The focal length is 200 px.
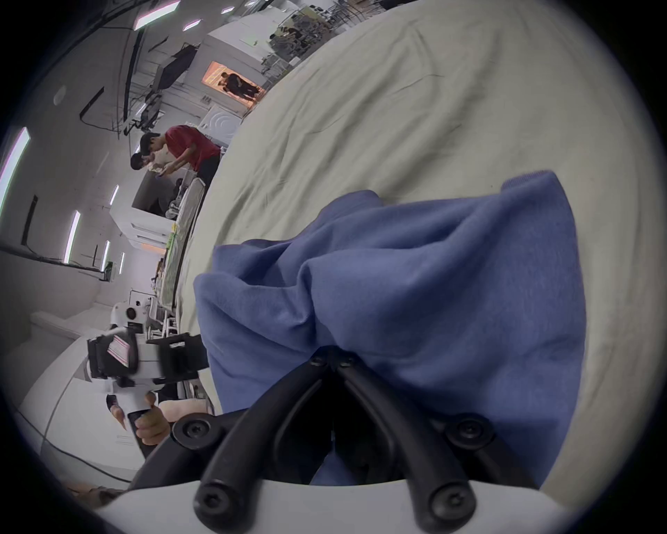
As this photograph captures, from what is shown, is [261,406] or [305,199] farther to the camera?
[305,199]

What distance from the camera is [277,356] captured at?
11.2 cm

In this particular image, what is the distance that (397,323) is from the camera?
7.6cm

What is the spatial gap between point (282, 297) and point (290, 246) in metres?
0.037

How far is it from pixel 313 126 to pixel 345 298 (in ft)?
0.713

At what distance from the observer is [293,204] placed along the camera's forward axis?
0.578 feet

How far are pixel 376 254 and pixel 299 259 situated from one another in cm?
5.1

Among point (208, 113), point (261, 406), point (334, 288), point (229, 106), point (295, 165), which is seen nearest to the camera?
point (261, 406)

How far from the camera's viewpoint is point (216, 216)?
43.0 cm

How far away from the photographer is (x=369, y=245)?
0.097 metres

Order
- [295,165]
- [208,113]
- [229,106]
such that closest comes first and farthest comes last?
[295,165] → [208,113] → [229,106]

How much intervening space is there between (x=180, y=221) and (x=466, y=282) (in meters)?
1.880

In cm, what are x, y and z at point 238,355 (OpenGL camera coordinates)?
(-6.6, -6.1, -11.9)

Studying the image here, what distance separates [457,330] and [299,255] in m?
0.095

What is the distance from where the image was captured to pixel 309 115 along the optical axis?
220 millimetres

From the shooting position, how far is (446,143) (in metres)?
0.087

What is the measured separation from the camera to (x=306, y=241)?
12.0 cm

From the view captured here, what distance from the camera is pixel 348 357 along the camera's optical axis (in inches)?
3.46

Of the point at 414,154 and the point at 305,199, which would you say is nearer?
the point at 414,154

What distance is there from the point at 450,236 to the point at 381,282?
35mm

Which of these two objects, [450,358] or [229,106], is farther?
[229,106]

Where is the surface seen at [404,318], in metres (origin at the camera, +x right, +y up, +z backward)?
(0.029, -0.021, -0.075)

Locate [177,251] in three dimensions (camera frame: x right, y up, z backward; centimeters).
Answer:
(-128.5, 13.0, -130.0)
